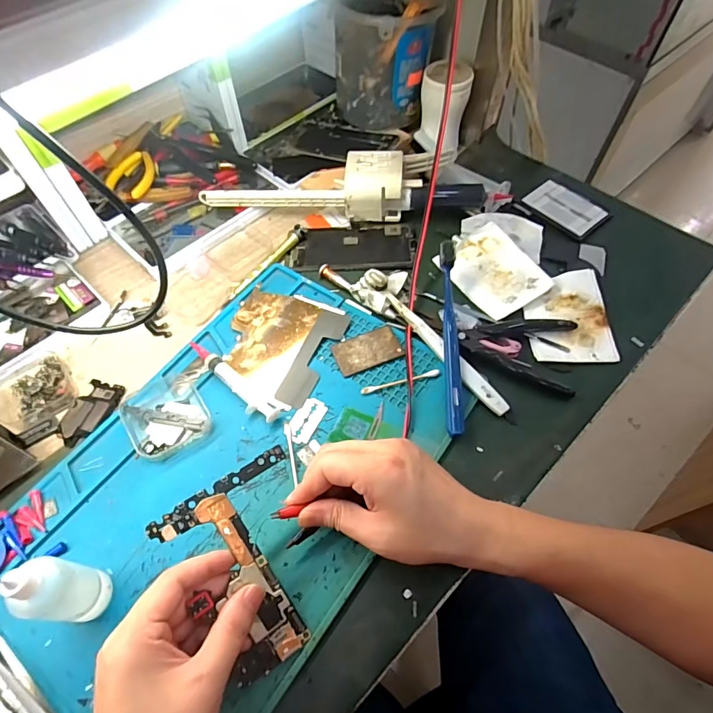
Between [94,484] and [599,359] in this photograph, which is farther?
[599,359]

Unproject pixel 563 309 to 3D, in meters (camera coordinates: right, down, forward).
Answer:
(0.197, -0.041, 0.428)

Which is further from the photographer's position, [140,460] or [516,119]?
[516,119]

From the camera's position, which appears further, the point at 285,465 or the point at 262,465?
the point at 285,465

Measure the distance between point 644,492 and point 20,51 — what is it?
1376 mm

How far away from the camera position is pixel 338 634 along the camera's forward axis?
0.278 metres

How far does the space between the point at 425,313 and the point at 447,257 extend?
0.179 feet

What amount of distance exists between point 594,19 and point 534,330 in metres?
0.935

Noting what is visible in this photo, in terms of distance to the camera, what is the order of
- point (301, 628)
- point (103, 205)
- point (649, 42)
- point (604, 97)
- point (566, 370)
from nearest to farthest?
point (301, 628)
point (566, 370)
point (103, 205)
point (649, 42)
point (604, 97)

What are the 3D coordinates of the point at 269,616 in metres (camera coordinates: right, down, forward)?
(-0.057, 0.172, 0.269)

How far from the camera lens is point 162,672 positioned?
0.704ft

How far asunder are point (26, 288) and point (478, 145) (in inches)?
21.25

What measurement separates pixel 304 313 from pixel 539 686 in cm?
46.9

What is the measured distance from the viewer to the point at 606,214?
503mm

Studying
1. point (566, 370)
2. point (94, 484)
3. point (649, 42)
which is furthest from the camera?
point (649, 42)

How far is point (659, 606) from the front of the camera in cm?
26.7

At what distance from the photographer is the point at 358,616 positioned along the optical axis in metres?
0.284

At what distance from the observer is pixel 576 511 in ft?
3.748

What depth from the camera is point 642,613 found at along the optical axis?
0.270 meters

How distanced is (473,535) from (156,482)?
0.812 ft

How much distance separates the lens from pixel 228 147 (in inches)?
22.08

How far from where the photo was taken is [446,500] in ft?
0.885

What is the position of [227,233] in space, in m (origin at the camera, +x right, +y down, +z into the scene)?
(-0.142, -0.131, 0.497)
